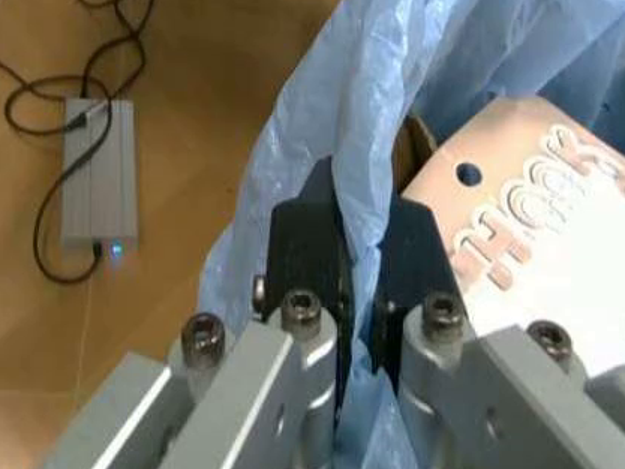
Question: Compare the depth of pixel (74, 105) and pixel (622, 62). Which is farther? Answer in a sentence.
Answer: As for pixel (74, 105) and pixel (622, 62), the farther away is pixel (74, 105).

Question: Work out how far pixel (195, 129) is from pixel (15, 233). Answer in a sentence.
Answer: distance from pixel (195, 129) to pixel (15, 233) is roughly 39.3 cm

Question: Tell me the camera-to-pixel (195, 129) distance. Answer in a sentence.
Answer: The camera is separated from pixel (195, 129) by 109.2 cm.

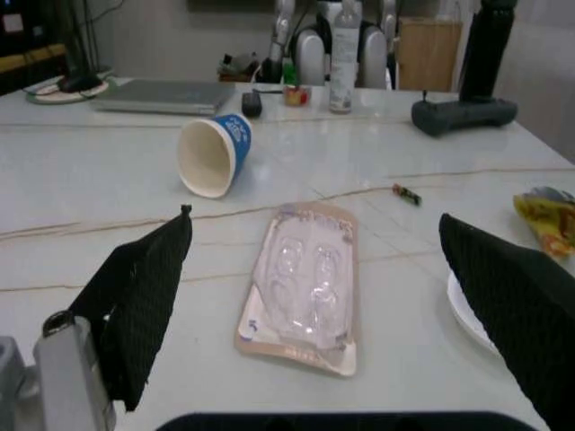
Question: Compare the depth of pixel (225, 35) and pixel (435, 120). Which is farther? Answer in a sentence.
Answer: As for pixel (225, 35) and pixel (435, 120), the farther away is pixel (225, 35).

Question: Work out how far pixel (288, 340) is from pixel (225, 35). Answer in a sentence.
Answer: distance from pixel (288, 340) to pixel (225, 35) is roughly 241.3 cm

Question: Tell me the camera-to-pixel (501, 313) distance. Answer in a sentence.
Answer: The camera is separated from pixel (501, 313) by 8.6 cm.

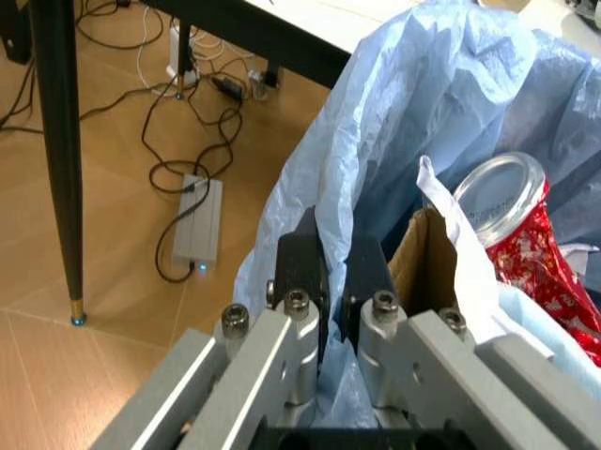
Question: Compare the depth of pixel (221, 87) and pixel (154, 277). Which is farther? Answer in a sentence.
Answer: As for pixel (221, 87) and pixel (154, 277), the farther away is pixel (221, 87).

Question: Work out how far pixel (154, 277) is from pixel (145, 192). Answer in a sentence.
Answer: distance from pixel (154, 277) to pixel (145, 192) is roughly 24.5 cm

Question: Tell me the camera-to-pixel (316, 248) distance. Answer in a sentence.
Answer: The camera is separated from pixel (316, 248) by 11.2 cm.

